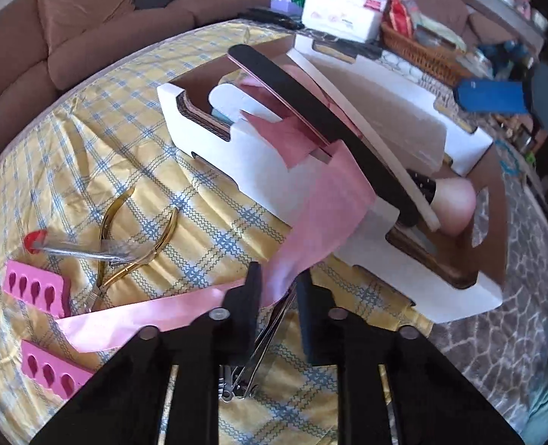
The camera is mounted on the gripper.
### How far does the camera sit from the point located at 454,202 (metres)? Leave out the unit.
0.136

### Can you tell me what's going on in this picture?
A black gripper is at a pink ribbon that trails from a white box of grooming items onto a yellow plaid cloth, where pink toe separators and gold-handled scissors also lie.

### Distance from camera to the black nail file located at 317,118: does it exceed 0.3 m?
Nope.

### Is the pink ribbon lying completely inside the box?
No, it hangs out

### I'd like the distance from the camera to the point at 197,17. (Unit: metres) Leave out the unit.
0.670

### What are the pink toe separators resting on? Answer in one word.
Tablecloth

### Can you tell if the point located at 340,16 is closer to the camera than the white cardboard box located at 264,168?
Nope.

